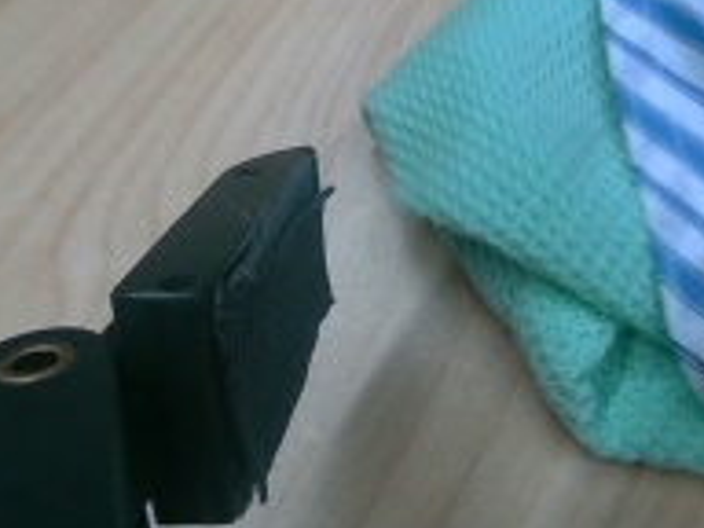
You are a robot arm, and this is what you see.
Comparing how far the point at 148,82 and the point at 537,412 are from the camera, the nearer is the point at 537,412.
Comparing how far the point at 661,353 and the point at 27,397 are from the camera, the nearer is the point at 27,397.
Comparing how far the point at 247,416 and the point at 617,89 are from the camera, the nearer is the point at 247,416.
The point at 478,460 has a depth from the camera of 0.11 m.
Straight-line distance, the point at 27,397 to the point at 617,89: 0.07 m.
